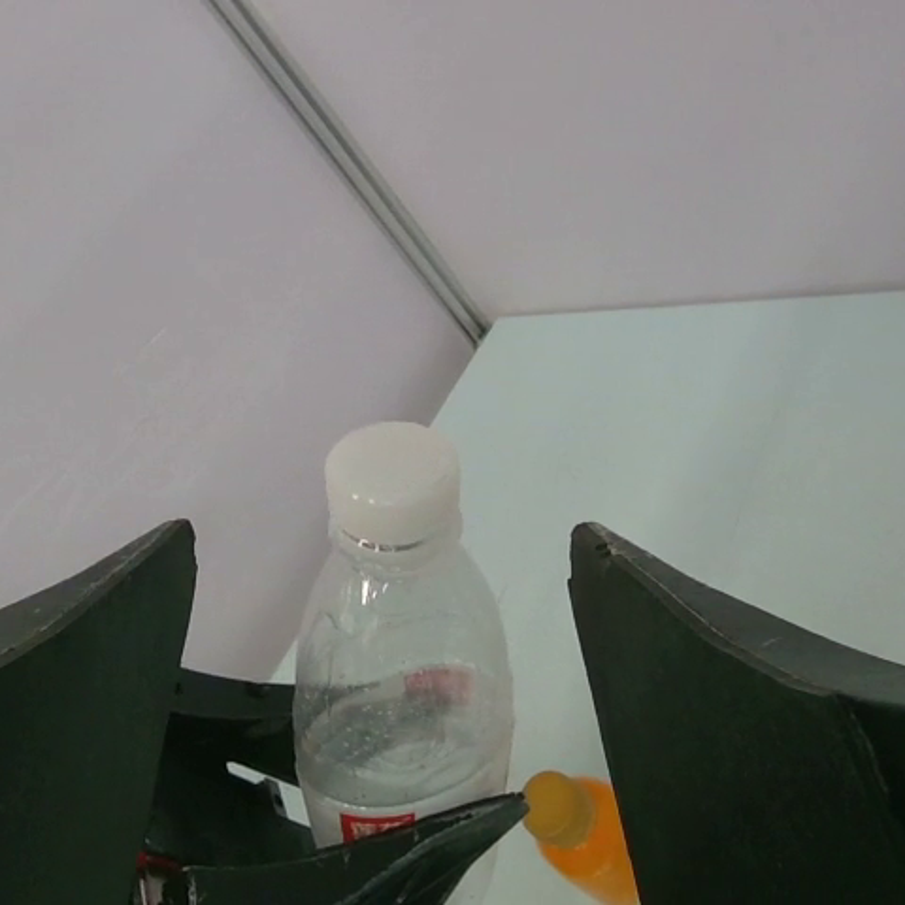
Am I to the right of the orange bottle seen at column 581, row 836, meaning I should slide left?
No
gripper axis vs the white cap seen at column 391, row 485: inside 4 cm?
Yes
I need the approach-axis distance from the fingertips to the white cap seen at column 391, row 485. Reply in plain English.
Ignoring sideways offset, the white cap seen at column 391, row 485 is ahead of the fingertips along the gripper's pointing direction by 2.9 cm.
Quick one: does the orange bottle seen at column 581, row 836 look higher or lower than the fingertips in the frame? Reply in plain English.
The orange bottle seen at column 581, row 836 is lower in the frame.
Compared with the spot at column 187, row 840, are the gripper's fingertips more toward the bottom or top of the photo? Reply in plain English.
The gripper's fingertips are closer to the top edge than the spot at column 187, row 840.
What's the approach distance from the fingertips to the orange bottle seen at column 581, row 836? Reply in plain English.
The orange bottle seen at column 581, row 836 lies ahead of the gripper tips, along the gripper axis, by 1.7 cm.
